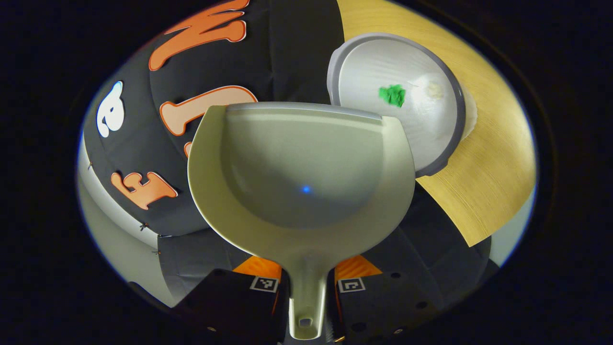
camera to the empty dustpan seen at (301, 177) distance pls
A rough figure will do.
About 15 centimetres.
What's the depth to the spot at (248, 139)? A rough figure will do.
About 14 centimetres.
hey which is further back, the spot at (394, 135) or the spot at (341, 244)
The spot at (394, 135).
Could you tell me how far apart the empty dustpan seen at (301, 177) and the spot at (270, 147) really are? A rough figure will do.
About 4 centimetres.
How far does the camera sit from the spot at (270, 147)? A rough figure will do.
About 14 centimetres.
Given 22 centimetres, is the spot at (369, 180) nearer the camera than that? Return a boolean.
True
